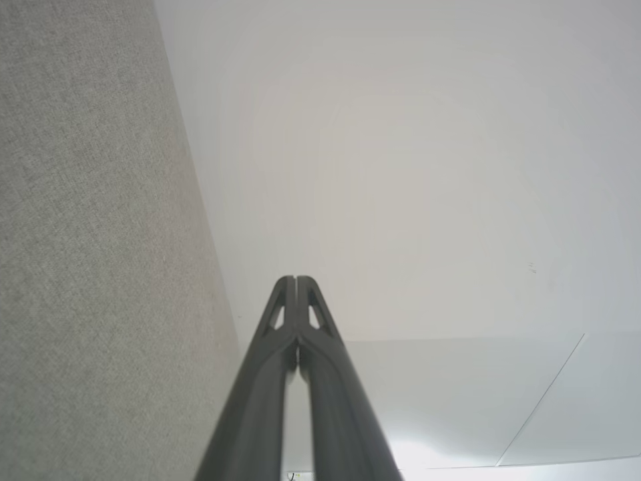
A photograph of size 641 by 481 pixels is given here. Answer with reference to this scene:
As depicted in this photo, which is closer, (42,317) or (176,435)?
(42,317)

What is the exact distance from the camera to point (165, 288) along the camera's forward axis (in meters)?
0.28

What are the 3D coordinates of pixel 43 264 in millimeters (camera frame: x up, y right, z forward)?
(-13, -141, 156)

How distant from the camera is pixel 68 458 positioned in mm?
170

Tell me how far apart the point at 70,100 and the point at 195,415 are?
0.999 ft

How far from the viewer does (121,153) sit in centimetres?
22.5

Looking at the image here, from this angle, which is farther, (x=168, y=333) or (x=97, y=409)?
(x=168, y=333)

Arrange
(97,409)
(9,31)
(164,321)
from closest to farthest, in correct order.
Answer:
(9,31), (97,409), (164,321)

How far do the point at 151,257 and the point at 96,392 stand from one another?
10.4cm

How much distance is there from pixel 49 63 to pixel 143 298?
164 millimetres

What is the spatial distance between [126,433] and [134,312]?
0.08m

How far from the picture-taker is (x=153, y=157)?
275 mm

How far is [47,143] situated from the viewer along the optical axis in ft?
0.52

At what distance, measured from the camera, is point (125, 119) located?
232 millimetres

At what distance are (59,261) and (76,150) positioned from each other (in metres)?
0.07

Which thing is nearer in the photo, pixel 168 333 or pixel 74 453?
pixel 74 453

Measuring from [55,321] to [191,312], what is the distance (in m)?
0.18

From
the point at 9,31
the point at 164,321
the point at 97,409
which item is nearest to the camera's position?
the point at 9,31

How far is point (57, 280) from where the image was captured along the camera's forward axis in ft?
0.54

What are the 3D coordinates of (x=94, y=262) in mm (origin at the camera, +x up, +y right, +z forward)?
(-14, -138, 192)

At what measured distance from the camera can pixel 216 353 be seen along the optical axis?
41.8 cm

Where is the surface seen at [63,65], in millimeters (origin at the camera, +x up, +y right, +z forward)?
(99, -145, 170)

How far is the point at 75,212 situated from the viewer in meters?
0.18
